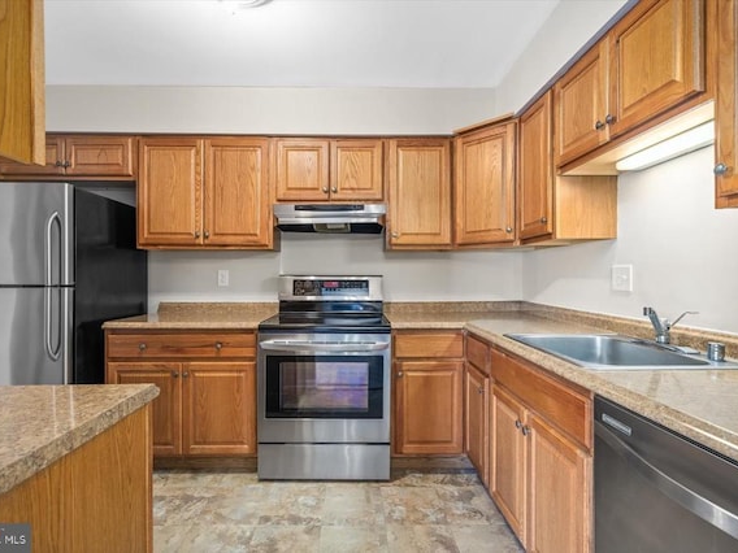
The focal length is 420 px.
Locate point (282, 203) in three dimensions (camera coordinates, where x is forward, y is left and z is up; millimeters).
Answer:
(2701, 568, 479)

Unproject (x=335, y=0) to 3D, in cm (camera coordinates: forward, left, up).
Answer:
(193, 16, 128)

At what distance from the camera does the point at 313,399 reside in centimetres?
236

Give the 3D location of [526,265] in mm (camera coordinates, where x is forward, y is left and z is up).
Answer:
(2992, -1116, 78)

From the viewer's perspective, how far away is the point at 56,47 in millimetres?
2279

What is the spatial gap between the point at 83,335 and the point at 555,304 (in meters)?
2.71

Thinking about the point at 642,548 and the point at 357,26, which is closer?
the point at 642,548

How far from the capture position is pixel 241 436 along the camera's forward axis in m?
2.40

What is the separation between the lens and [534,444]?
5.09 ft

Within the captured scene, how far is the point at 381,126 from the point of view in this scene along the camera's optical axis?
2.77 meters

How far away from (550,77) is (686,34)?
87 centimetres

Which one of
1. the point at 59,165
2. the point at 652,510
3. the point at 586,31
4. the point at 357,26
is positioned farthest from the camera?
the point at 59,165

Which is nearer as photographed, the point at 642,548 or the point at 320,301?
the point at 642,548

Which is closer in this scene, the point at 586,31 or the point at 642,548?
the point at 642,548

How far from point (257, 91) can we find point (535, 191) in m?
1.86

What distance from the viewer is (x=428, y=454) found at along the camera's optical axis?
2.45 meters

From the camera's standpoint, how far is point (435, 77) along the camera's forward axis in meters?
2.68

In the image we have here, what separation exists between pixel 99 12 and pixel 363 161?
1571mm

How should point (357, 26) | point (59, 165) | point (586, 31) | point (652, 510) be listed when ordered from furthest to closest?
1. point (59, 165)
2. point (357, 26)
3. point (586, 31)
4. point (652, 510)

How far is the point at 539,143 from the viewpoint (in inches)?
83.9

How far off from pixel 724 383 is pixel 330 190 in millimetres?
2173

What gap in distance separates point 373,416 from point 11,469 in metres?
1.96

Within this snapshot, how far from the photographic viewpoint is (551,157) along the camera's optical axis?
202cm
